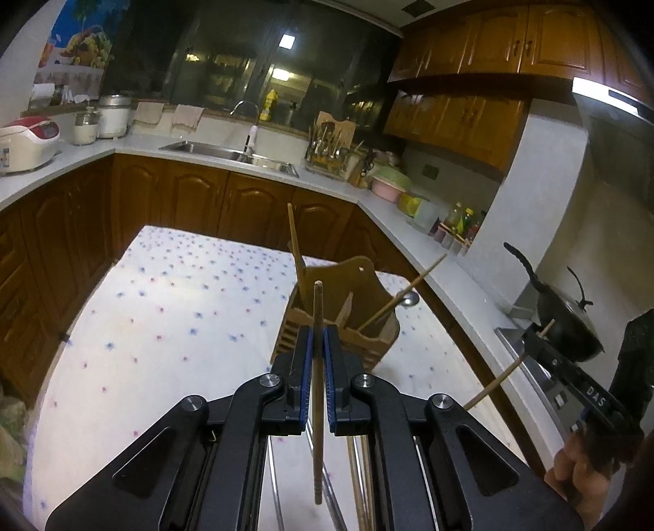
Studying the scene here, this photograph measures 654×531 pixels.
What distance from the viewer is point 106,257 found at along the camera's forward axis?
1153 millimetres

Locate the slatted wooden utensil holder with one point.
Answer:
(368,331)

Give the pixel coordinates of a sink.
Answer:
(229, 154)

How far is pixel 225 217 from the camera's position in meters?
1.279

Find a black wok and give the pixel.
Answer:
(568, 323)

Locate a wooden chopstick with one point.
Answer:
(318,449)

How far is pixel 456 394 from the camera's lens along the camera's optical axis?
39.6cm

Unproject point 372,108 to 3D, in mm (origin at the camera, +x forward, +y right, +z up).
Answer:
(1693, 462, 1285)

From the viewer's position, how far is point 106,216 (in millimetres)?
1049

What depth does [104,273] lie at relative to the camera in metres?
1.127

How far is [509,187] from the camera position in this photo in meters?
0.752

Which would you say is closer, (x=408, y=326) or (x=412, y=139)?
(x=408, y=326)

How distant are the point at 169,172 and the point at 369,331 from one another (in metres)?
1.242

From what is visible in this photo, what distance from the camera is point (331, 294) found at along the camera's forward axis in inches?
13.94

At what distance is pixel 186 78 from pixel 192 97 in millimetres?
182

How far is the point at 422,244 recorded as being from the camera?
102.3cm

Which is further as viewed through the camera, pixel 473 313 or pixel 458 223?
pixel 458 223

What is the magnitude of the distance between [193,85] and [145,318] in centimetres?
187.7

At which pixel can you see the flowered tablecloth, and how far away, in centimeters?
(172, 311), 36.1 centimeters

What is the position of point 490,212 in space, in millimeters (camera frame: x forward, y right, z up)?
(846, 730, 234)

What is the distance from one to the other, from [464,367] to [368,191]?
148.1 cm

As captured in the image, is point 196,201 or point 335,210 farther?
point 335,210
